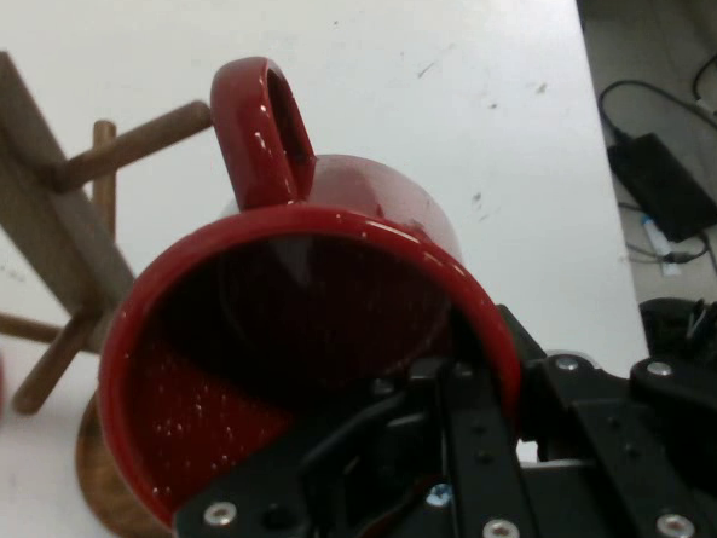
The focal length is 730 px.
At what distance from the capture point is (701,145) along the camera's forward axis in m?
1.41

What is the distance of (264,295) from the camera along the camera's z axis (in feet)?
0.73

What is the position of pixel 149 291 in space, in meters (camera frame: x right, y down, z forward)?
(-0.043, 0.005, 0.152)

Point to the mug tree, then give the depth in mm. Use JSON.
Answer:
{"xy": [129, 148], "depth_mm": 223}

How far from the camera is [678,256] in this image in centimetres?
127.2

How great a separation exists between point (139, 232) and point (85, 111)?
0.464 feet

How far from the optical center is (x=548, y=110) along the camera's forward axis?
640 mm

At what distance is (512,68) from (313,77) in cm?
18.1

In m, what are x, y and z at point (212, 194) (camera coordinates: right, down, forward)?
(-0.117, -0.060, 0.586)

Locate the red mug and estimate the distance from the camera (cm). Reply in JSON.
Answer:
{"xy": [306, 335], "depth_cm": 22.6}

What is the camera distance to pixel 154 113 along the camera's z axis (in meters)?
0.63

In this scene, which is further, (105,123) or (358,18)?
(358,18)

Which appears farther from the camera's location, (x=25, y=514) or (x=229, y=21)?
(x=229, y=21)

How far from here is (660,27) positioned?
1.60m

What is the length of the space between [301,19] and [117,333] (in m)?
0.60

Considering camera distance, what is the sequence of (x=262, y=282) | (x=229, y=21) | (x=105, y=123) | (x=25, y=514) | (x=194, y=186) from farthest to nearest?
(x=229, y=21)
(x=194, y=186)
(x=25, y=514)
(x=105, y=123)
(x=262, y=282)

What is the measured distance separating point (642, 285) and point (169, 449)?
118.7cm

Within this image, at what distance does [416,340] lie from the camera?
223 millimetres

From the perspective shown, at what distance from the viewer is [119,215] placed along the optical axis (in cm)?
56.8
